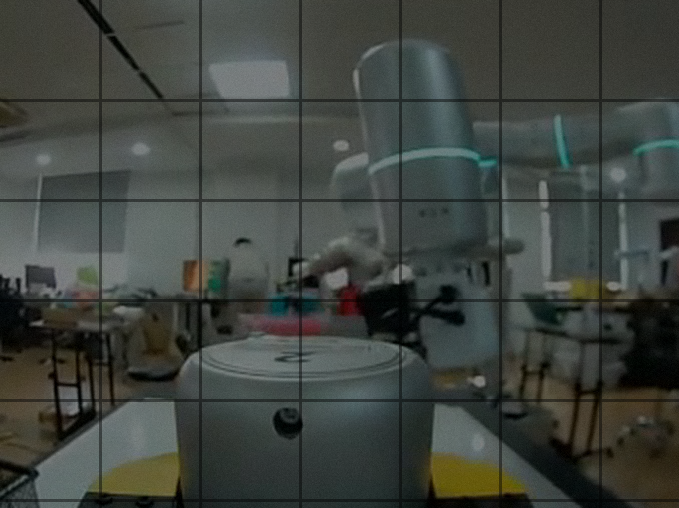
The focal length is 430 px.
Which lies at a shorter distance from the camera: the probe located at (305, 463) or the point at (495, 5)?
The probe located at (305, 463).
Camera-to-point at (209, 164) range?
4.84 m.
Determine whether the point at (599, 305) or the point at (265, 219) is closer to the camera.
The point at (599, 305).
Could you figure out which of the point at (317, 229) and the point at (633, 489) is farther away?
The point at (317, 229).
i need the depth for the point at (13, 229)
4.44 m.
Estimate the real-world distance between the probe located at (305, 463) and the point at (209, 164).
5.14 m.
